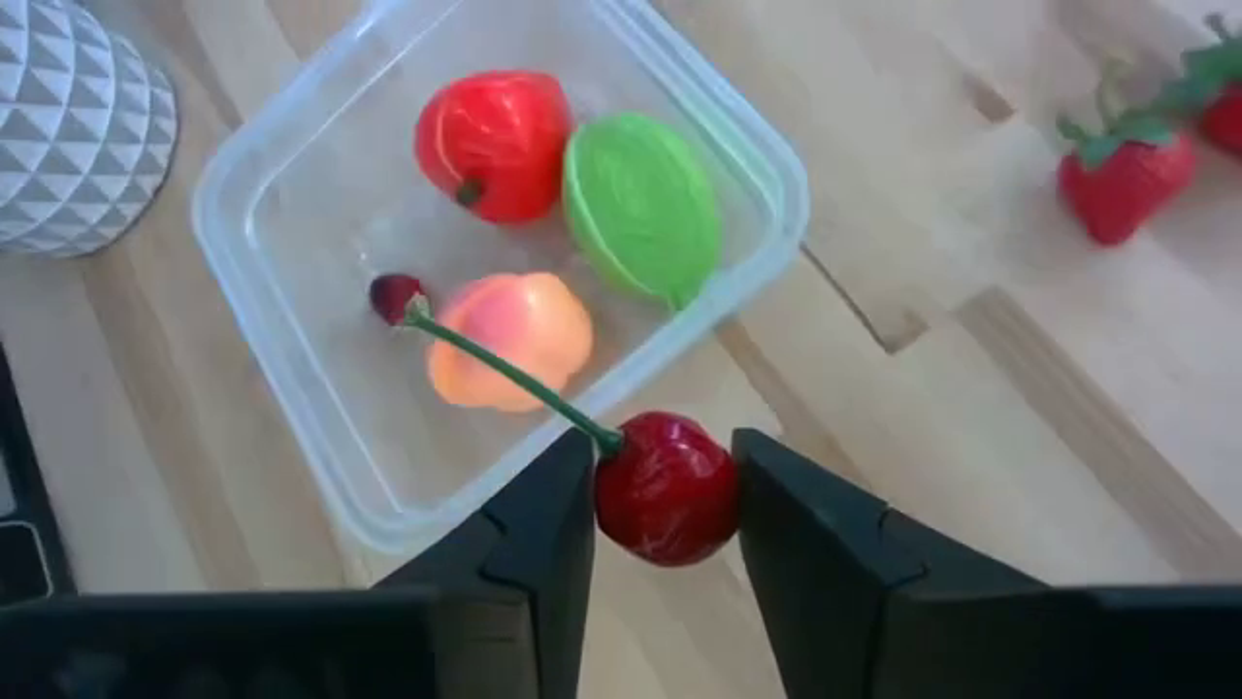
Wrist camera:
**Question:** With depth measured from the camera, does `depth(the lime-green oval fruit at [641, 195]) > depth(the red cherry at [666, 482])` hold?
**Answer:** Yes.

**Question:** If both were the same real size, which would look smaller in the photo: the red cherry at [666, 482] or the red fruit at [493, 127]?
**Answer:** The red fruit.

